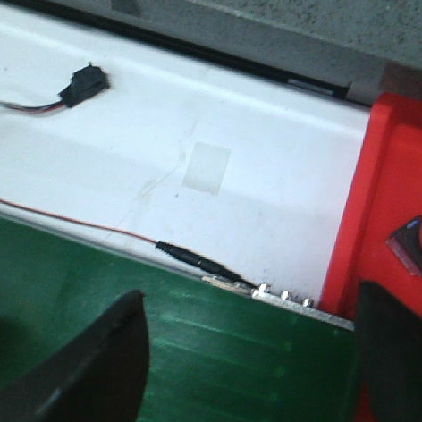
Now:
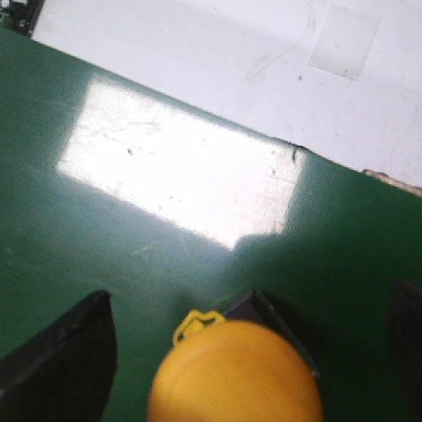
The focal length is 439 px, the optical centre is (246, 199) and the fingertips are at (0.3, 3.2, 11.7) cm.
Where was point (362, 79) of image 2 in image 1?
[221, 194]
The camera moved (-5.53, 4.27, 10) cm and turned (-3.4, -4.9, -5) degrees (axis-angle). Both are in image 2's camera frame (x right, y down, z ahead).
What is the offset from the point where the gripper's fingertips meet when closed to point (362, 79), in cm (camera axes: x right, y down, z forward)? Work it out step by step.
Match in image 1: (221, 194)
Lens distortion: small
Without the rotation = (221, 194) rotated by (3.4, 4.9, 5) degrees = (260, 167)
Shift in x = 260 − 362 = -102 px
Pixels from centre = 260 − 246 = 14 px
Depth = (focal length × move right − pixels from centre × move ahead) ÷ shift = (439 × (-5.53) − 14 × 10) ÷ (-102) = (-2427.67 − 140) ÷ (-102) = -2567.67 ÷ (-102) = 25.2 cm
Right of the camera = (x − centre x) × depth ÷ focal length = (362 − 246) × 25.2 ÷ 439 = 6.7 cm
Down from the camera = (y − centre y) × depth ÷ focal length = (79 − 199) × 25.2 ÷ 439 = -6.9 cm
Offset = (right, down, depth) − fingertips = (6.7, -6.9, 25.2) − (0.3, 3.2, 11.7) = (6.4, -10.1, 13.5) cm
If I closed now, would that point be between the fingertips? no
